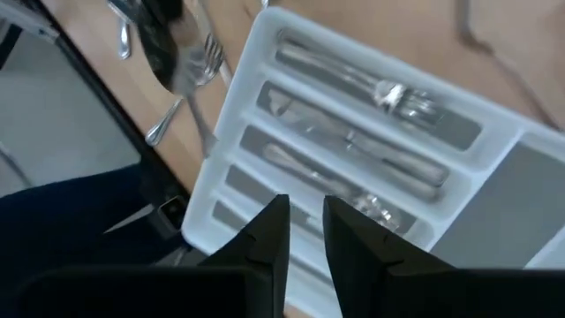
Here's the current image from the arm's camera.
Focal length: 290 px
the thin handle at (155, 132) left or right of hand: Left
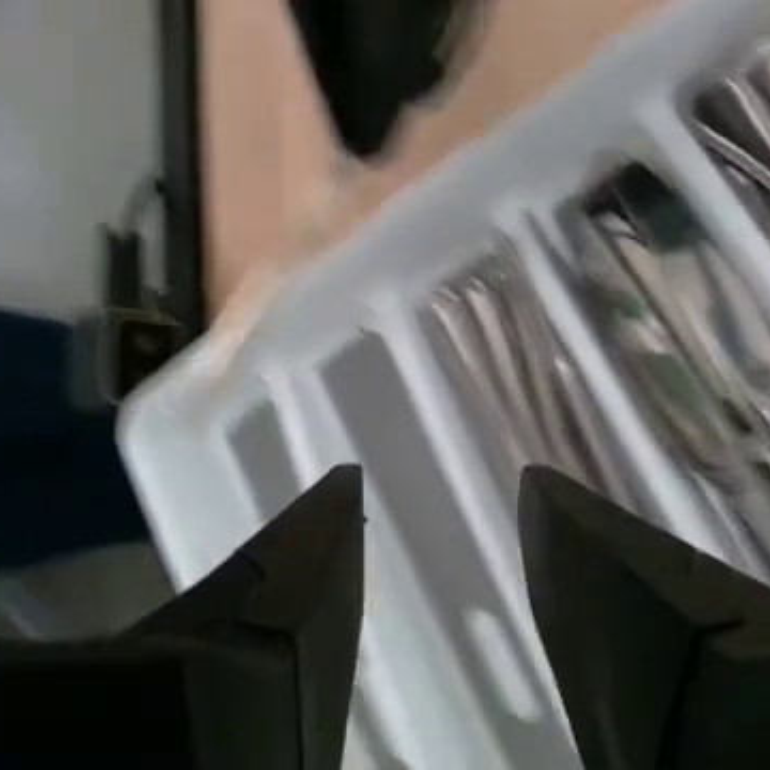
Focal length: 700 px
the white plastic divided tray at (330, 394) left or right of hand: Left
